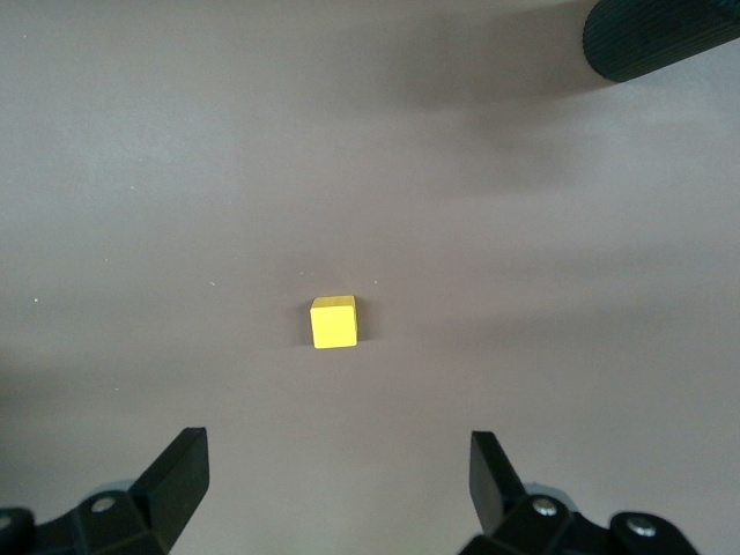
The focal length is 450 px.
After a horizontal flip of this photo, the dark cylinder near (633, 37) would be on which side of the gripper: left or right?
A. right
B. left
B
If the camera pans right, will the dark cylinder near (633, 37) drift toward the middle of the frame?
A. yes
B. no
A
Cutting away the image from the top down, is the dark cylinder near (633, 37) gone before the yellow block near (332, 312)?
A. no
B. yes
B
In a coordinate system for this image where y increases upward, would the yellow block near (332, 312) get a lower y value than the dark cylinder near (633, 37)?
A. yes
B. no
A
